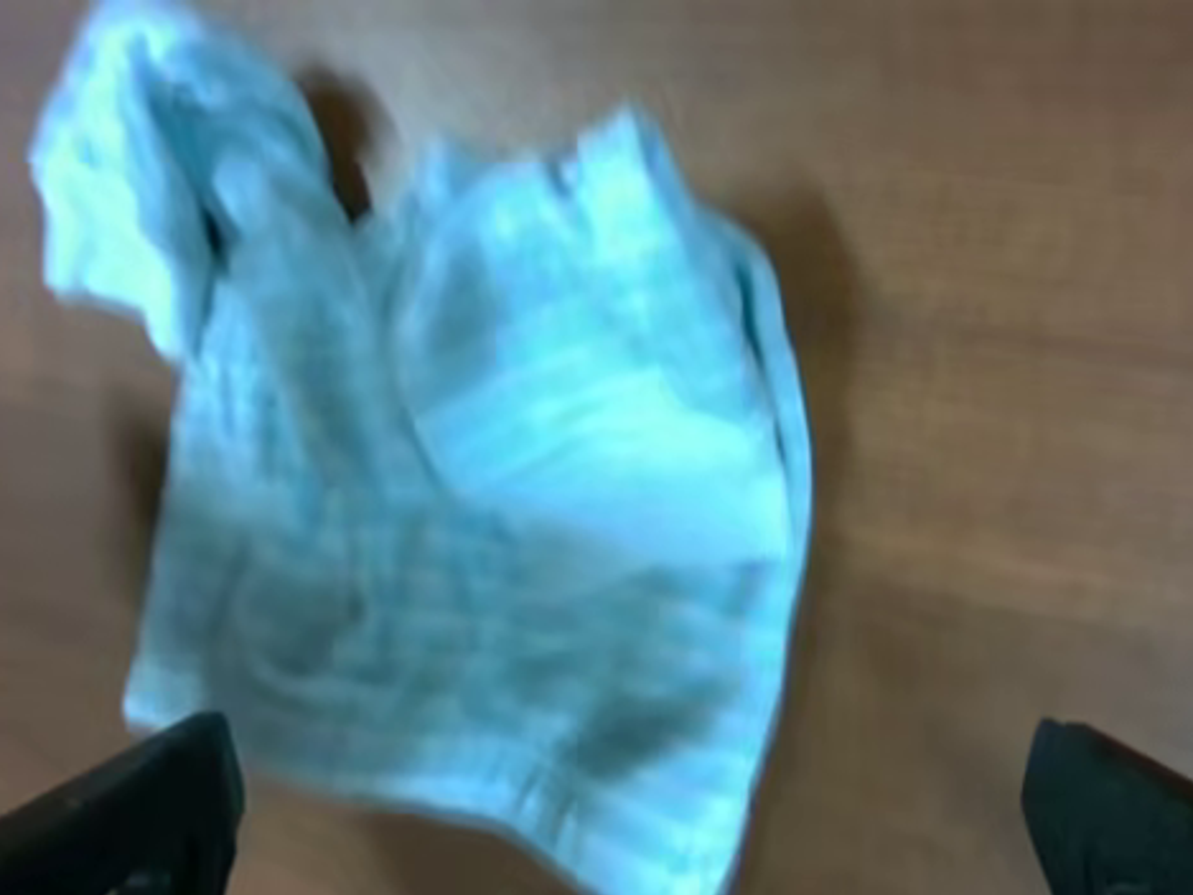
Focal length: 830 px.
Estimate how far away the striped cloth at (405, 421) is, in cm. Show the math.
True size ≈ 16.7 cm
Opposite edges: (320, 787), (469, 153)
Apparent size = sqrt((469 - 320)^2 + (787 - 153)^2) = 651 px
Distance from the camera = focal length * true size / apparent size = 830 * 16.7 / 651 = 21.3 cm
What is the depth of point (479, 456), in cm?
19.3
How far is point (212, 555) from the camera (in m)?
0.233
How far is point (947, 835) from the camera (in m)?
0.176
